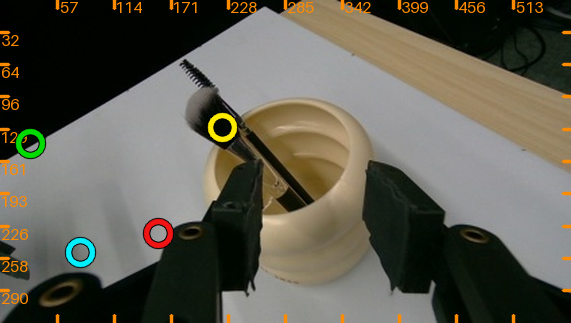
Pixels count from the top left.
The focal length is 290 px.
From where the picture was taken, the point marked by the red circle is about 27.4 centimetres away.
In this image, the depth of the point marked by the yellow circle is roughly 16.8 centimetres.
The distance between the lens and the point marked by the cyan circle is 28.4 centimetres.
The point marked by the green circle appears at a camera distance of 45.0 centimetres.
